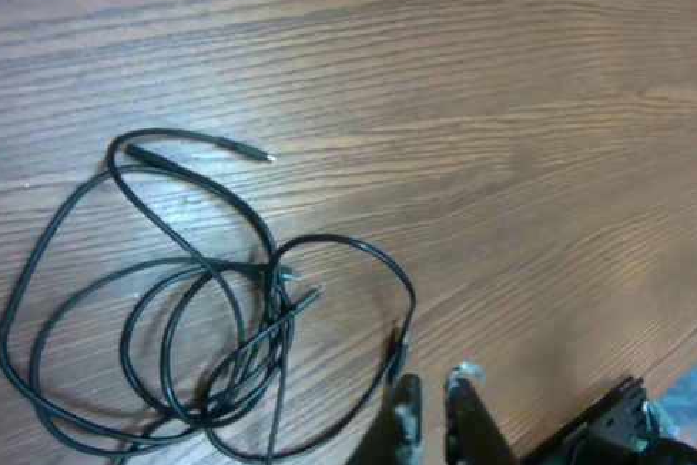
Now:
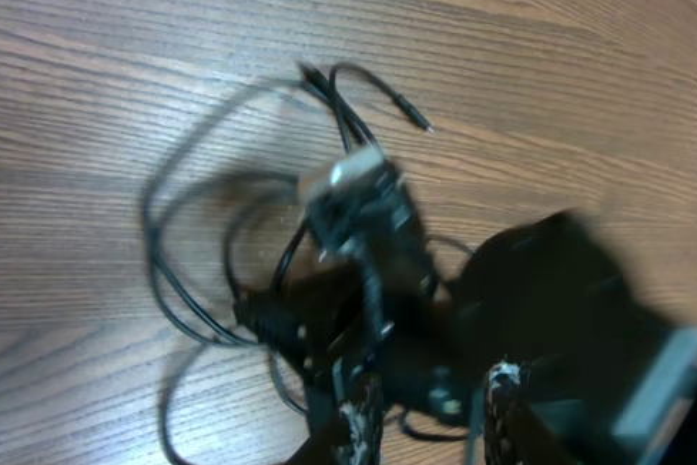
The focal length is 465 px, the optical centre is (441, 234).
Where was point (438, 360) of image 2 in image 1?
moved
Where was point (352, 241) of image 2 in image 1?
moved
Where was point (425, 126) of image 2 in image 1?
[264, 157]
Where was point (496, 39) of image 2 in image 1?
[318, 39]
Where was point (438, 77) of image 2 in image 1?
[263, 102]
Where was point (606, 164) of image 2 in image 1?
[501, 123]
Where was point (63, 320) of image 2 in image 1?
out of view
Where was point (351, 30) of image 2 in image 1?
[136, 89]
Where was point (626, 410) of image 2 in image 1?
moved
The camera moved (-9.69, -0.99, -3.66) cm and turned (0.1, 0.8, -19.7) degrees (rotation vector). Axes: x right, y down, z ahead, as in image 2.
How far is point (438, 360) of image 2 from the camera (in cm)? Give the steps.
Match in image 1: it moved, so can't triangulate
Estimated depth: about 20.1 cm
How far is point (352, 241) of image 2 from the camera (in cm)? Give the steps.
Match in image 1: it moved, so can't triangulate
Estimated depth: about 19.5 cm
